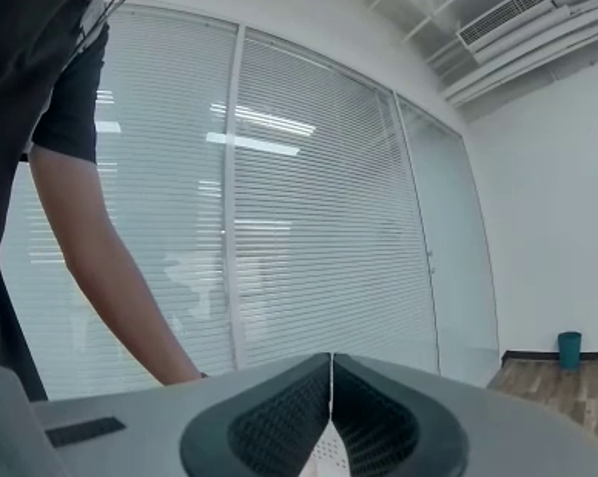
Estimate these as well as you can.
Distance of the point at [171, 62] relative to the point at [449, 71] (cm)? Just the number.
270.5
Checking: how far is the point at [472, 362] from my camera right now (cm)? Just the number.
130.4
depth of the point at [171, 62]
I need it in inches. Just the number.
31.6
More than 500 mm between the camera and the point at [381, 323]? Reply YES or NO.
YES.
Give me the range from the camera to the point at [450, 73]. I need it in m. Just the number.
1.929
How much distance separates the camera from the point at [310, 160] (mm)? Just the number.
1011
